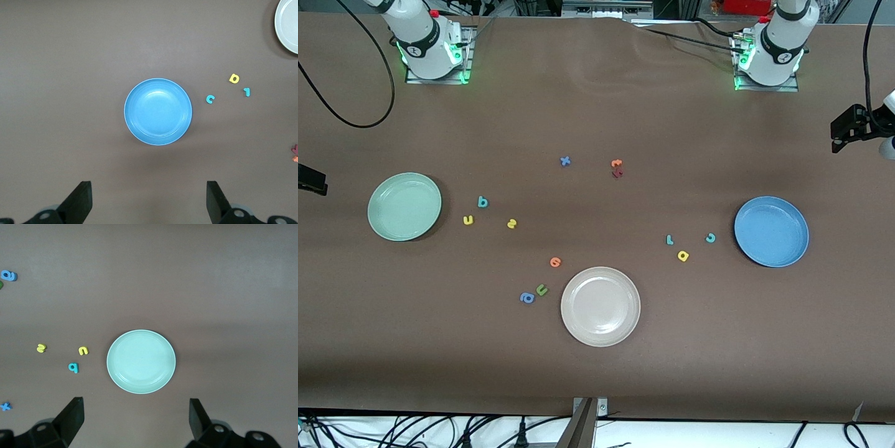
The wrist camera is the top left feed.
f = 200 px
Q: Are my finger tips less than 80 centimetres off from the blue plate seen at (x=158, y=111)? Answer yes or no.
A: yes
